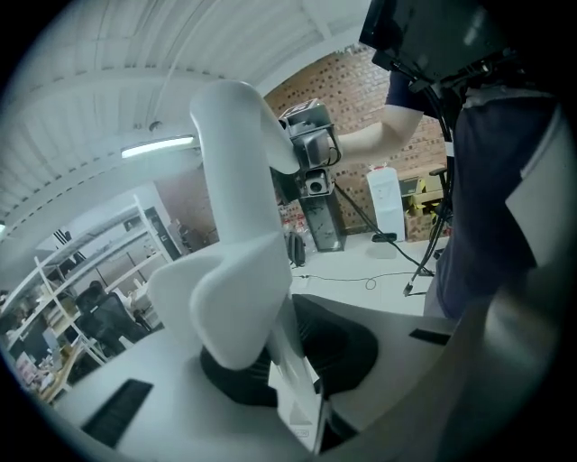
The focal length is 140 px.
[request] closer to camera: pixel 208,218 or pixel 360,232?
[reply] pixel 360,232
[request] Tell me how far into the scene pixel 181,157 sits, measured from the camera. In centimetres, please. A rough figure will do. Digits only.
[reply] 257
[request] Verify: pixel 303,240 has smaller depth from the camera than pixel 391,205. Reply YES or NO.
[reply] NO
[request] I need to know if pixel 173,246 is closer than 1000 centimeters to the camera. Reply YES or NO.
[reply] YES
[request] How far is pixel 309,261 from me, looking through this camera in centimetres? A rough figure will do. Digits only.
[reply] 187
